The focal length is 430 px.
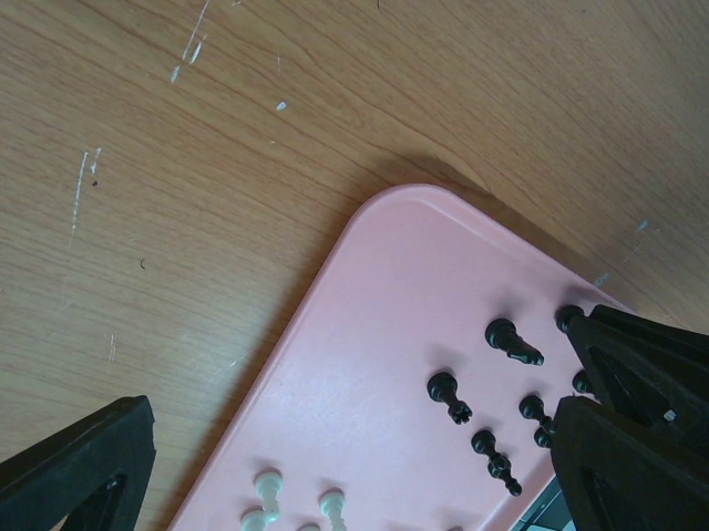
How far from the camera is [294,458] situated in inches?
9.44

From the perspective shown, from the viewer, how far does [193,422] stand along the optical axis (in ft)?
0.712

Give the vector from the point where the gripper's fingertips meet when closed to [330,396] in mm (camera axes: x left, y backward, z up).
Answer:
(11, -135, -34)

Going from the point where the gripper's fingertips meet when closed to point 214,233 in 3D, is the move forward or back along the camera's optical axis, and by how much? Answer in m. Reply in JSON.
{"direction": "forward", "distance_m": 0.090}

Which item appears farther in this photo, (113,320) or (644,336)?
(644,336)

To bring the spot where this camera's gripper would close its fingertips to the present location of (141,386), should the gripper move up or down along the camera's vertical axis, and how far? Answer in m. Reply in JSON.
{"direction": "down", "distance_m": 0.022}

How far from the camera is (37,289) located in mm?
174

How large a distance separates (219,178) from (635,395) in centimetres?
22.4

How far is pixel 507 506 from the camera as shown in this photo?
30.2 cm

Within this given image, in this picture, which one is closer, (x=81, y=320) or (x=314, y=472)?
(x=81, y=320)

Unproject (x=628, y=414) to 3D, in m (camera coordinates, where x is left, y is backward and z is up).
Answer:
(-0.138, -0.212, -0.073)

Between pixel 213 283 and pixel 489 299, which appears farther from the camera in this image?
pixel 489 299

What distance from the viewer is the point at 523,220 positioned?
22.4 centimetres

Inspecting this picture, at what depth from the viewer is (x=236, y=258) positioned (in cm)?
19.2

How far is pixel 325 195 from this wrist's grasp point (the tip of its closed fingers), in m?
0.118

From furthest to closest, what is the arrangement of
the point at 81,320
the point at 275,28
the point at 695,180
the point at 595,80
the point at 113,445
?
the point at 695,180, the point at 595,80, the point at 81,320, the point at 275,28, the point at 113,445

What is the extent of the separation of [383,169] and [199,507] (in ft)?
0.668

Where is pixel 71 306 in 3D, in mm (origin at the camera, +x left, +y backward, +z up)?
(117, -180, -16)

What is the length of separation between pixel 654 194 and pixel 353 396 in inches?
7.95

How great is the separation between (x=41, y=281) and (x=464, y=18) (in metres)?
0.204

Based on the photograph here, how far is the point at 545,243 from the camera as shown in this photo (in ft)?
0.769

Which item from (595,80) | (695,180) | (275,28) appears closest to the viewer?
(275,28)

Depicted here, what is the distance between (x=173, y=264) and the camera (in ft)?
0.607

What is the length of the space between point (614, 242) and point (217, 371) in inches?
8.97

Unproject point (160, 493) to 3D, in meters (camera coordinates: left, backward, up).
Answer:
(0.101, -0.228, -0.120)

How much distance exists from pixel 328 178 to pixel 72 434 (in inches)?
5.50

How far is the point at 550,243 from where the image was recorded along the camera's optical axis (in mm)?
235
